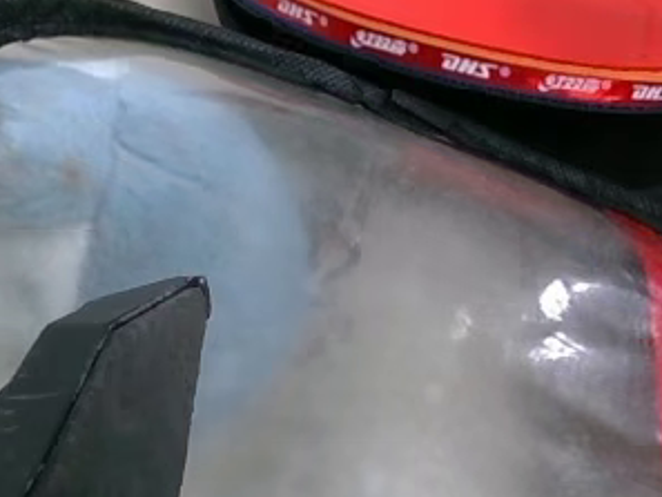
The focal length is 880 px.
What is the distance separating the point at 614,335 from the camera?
187 millimetres

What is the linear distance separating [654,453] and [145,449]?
4.86 inches

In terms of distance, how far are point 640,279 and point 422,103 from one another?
2.56 inches

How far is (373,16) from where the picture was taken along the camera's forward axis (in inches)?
7.98

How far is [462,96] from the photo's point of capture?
0.217 meters

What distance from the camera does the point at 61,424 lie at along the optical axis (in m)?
0.069

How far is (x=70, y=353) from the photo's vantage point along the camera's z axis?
3.07 inches

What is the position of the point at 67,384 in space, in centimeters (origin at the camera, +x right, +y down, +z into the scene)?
(-2.1, 1.1, 7.4)

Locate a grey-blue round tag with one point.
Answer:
(112, 208)

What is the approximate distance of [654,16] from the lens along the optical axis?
23.0 cm

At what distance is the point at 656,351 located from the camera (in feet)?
0.612

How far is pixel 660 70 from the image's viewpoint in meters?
0.214

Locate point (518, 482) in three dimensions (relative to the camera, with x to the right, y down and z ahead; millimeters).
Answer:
(36, 45, 171)

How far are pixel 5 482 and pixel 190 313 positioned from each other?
0.040 m
